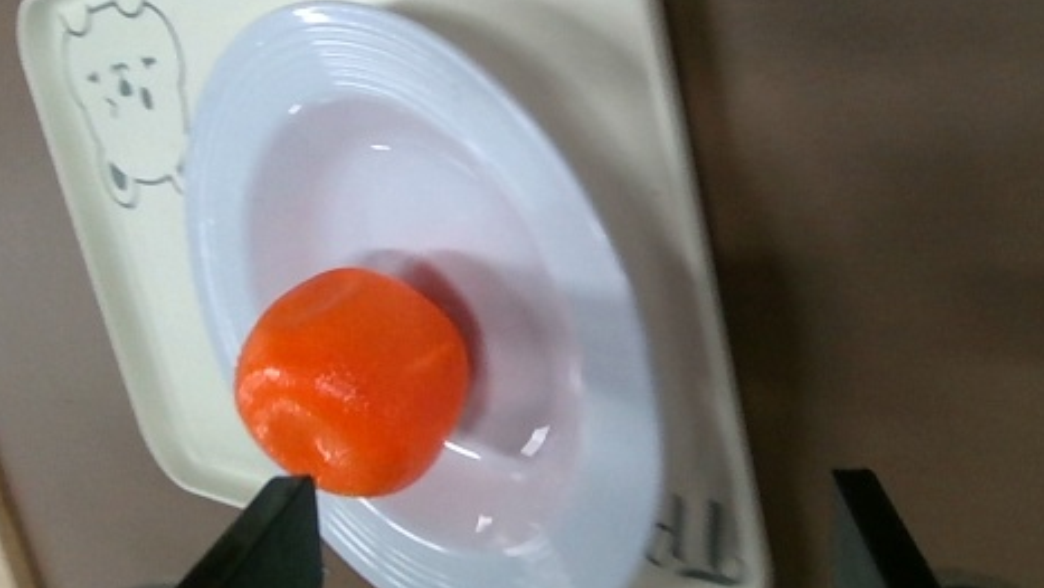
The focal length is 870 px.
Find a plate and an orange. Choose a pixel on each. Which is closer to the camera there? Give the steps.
Plate: pixel (352, 144), depth ≈ 30.6 cm
Orange: pixel (352, 372), depth ≈ 25.2 cm
Comparison: 25.2 < 30.6
Answer: orange
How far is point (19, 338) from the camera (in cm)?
59.5
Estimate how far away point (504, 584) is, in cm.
29.3
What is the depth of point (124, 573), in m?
0.60
